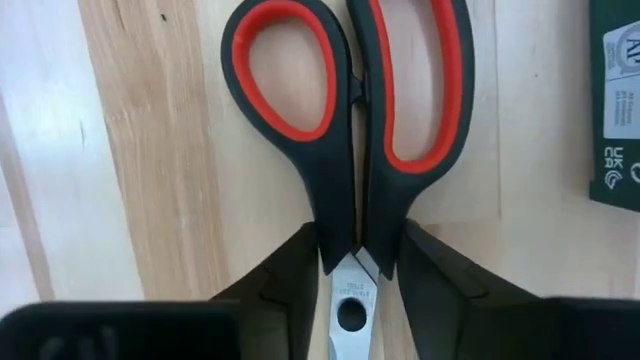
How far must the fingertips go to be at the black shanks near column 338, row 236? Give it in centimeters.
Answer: 1.0 centimeters
